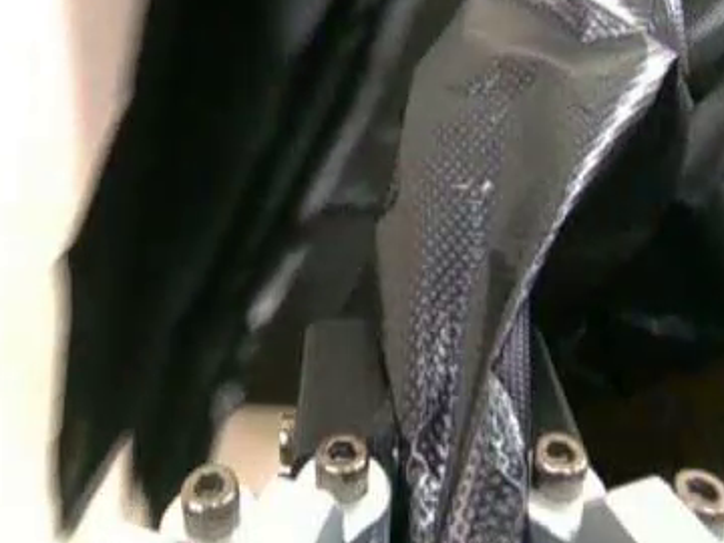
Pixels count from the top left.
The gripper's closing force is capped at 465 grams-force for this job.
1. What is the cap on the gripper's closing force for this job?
The closing force is capped at 465 grams-force.
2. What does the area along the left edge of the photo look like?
It is a bright, pale area, washed out and too blurry to identify.
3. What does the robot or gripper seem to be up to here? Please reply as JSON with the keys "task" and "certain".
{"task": "gripping or handling a dark, shiny, flexible material", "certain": false}
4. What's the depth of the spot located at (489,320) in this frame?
94mm
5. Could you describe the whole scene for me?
This is a close-up view of shiny, dark, folded material, part of it with a fine dotted or mesh-like texture, running down between two dark gripper fingers. Metal socket-head bolts and white parts of the gripper line the bottom edge. The left side is bright and blurry, while the right side is mostly dark.
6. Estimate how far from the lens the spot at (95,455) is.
299mm
